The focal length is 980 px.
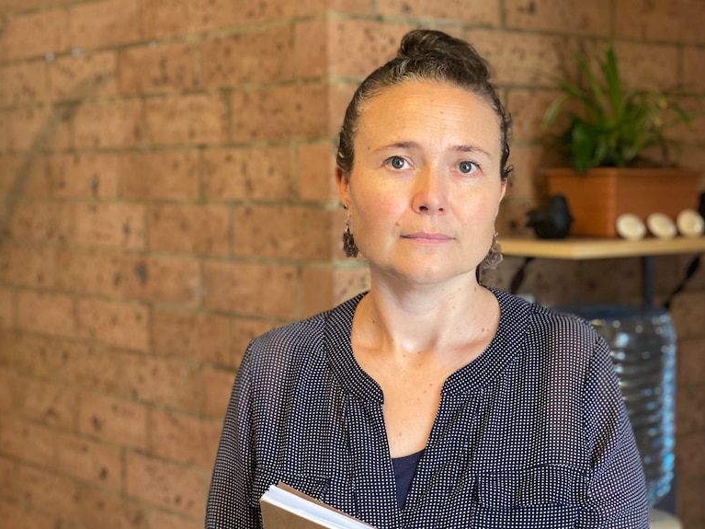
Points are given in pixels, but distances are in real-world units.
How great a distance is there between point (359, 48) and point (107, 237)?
954mm

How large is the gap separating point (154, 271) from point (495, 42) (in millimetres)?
967

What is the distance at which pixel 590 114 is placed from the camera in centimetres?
228

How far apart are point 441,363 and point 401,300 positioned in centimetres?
11

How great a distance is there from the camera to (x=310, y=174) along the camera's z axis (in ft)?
6.41

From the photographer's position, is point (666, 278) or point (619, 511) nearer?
point (619, 511)

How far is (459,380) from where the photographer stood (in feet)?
4.35

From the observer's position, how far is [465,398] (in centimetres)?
131

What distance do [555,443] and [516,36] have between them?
3.72ft

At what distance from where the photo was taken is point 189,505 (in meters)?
2.32

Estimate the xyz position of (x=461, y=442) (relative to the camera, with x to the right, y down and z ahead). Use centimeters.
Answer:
(14, 23, 128)

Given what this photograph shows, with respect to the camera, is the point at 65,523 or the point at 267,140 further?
the point at 65,523

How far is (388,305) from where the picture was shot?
1403mm

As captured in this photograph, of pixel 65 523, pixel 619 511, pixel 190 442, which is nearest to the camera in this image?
pixel 619 511

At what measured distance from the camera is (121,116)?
2.44 m

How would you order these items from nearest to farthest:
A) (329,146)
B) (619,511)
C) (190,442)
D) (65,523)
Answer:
(619,511)
(329,146)
(190,442)
(65,523)

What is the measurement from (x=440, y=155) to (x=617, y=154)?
0.97 meters

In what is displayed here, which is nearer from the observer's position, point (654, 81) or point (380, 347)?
point (380, 347)

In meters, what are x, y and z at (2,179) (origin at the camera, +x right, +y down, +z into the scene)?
(-1.03, -0.25, 2.87)

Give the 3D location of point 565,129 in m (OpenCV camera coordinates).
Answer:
(0.49, -0.31, 2.25)

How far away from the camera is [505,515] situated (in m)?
1.25

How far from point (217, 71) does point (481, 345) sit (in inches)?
41.3

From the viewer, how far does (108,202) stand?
2.50 metres
